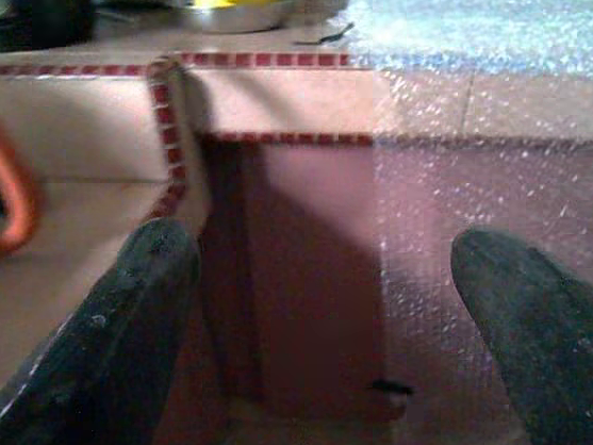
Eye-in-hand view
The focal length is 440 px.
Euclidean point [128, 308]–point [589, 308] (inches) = 2.8
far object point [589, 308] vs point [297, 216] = point [297, 216]
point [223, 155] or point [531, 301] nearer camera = point [531, 301]
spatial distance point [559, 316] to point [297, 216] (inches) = 19.1
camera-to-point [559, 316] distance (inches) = 2.6
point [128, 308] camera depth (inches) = 2.6
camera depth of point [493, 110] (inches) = 15.3
